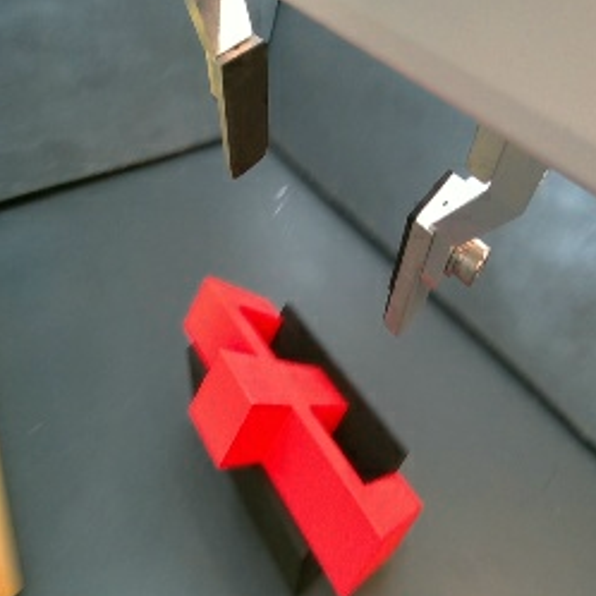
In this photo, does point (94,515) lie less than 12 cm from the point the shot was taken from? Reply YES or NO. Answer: NO
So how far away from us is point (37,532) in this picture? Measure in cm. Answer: 21.5 cm
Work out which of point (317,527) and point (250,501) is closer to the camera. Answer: point (317,527)
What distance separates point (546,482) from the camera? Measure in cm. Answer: 26.8 cm
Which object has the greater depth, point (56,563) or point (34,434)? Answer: point (34,434)
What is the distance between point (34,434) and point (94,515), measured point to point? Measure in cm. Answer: 6.7 cm
